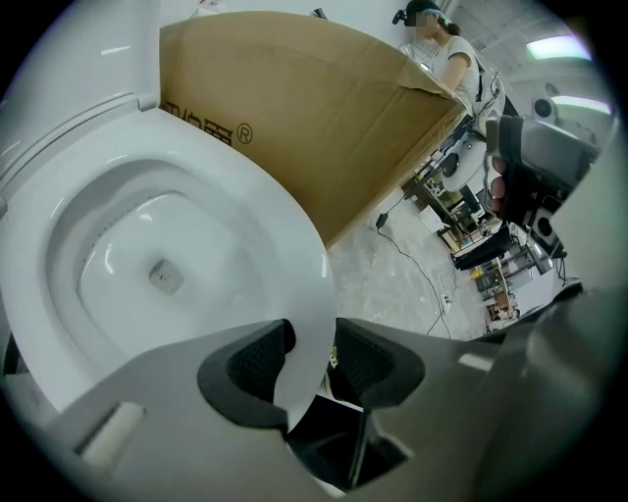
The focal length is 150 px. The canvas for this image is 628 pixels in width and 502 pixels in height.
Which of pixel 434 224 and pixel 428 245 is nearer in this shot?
pixel 428 245

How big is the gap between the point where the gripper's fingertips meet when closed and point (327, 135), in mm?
199

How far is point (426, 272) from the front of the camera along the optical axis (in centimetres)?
126.0

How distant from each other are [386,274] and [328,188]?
925mm

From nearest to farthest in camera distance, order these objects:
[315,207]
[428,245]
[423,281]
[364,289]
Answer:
[315,207] → [364,289] → [423,281] → [428,245]

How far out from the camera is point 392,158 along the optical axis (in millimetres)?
147

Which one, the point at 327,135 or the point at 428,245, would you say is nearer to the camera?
the point at 327,135

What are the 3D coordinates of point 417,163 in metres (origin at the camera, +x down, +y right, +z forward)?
(-0.106, 0.135, 0.145)

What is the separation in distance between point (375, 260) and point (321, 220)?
2.725 feet

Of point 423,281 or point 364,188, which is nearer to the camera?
point 364,188

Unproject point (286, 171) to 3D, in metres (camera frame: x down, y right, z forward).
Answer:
(-0.118, -0.036, 0.209)

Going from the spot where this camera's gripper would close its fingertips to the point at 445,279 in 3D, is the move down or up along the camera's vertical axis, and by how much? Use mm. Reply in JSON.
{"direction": "down", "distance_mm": 345}

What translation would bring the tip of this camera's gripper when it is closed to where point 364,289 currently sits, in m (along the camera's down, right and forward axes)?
(0.181, 0.299, 0.671)

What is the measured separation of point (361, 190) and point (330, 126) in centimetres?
9.3

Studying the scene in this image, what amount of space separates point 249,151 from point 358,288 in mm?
767

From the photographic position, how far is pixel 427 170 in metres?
2.08

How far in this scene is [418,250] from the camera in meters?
1.40

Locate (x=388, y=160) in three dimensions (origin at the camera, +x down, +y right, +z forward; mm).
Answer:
(-107, 95, 151)

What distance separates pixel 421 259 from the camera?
1.34 m

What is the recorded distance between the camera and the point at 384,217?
1133 millimetres

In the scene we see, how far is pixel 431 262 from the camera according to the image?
1.43m

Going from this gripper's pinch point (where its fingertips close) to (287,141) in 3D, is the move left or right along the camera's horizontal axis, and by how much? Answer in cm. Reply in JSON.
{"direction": "left", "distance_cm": 3.9}

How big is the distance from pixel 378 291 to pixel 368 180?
0.81 m

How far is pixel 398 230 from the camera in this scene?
54.24 inches

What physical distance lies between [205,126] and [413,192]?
3018 millimetres

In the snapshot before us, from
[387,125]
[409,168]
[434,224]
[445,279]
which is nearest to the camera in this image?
[387,125]

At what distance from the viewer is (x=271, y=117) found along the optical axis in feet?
0.52
